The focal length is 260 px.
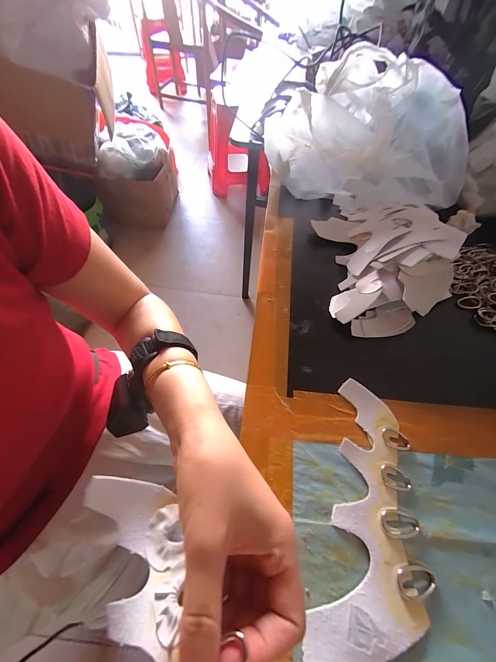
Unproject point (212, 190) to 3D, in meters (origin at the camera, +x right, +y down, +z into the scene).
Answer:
(-0.239, -0.950, 1.750)

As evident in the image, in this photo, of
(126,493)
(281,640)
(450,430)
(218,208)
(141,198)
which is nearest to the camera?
(281,640)

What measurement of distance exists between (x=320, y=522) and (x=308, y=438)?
0.067 m

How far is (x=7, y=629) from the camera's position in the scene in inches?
10.80

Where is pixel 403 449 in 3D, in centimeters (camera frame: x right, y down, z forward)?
(15.2, 11.5, 25.2)

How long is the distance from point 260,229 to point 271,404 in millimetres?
1457

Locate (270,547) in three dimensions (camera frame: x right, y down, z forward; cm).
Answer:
(1.3, 12.1, 14.4)

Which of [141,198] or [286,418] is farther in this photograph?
[141,198]

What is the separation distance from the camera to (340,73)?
0.387m

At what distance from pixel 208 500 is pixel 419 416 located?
0.239m

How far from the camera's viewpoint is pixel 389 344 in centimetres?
34.3

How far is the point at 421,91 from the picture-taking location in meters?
0.384

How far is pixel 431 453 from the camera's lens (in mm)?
253

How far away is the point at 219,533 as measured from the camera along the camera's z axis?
0.443ft

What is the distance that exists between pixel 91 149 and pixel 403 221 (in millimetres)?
1329

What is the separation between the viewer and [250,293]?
1.279 meters

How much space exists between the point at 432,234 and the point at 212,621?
1.358ft

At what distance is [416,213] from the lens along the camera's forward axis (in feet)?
1.192

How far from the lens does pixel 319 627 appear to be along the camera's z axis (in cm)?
18.4

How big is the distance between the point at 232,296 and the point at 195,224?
0.613 metres

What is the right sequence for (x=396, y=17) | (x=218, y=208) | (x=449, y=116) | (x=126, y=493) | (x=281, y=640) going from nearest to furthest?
(x=281, y=640), (x=126, y=493), (x=449, y=116), (x=396, y=17), (x=218, y=208)

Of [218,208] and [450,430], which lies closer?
[450,430]

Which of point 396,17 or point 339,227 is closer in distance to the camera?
point 339,227
